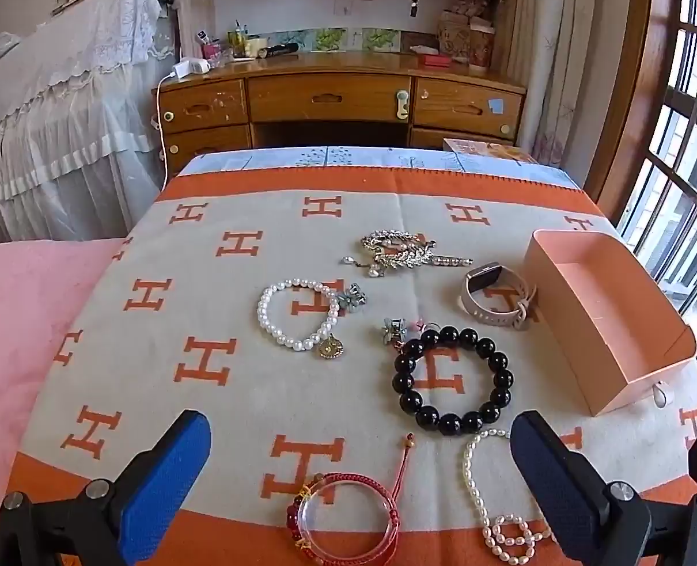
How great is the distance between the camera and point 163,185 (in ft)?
3.935

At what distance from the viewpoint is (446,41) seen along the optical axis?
1116mm

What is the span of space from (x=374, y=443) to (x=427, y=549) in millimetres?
77

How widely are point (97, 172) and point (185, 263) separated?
1.081 m

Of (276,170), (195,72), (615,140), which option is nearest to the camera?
(276,170)

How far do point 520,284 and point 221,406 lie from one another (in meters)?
0.273

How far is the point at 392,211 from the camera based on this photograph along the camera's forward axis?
40.8cm

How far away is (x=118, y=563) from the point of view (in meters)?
0.039

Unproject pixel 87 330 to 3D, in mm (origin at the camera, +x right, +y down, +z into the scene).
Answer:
(-260, 40, 280)

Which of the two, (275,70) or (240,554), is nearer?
(240,554)

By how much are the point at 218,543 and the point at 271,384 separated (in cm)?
12.0

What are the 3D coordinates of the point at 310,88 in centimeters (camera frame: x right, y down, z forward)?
(-11.6, -58.2, 94.0)

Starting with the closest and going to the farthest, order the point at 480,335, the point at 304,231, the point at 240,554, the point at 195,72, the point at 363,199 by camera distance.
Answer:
1. the point at 240,554
2. the point at 480,335
3. the point at 304,231
4. the point at 363,199
5. the point at 195,72

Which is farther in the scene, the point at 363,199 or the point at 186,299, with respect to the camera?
the point at 363,199

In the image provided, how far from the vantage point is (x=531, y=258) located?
0.999ft

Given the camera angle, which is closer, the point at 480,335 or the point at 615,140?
the point at 480,335

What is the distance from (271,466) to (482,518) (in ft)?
0.448

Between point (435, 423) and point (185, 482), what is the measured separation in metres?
0.168

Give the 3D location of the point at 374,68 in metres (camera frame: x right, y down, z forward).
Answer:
(0.071, -0.624, 0.889)

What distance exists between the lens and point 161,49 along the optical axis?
3.211 ft

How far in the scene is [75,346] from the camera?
0.870 feet

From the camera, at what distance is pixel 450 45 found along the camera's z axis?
1111 mm

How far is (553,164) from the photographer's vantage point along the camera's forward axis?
953 millimetres
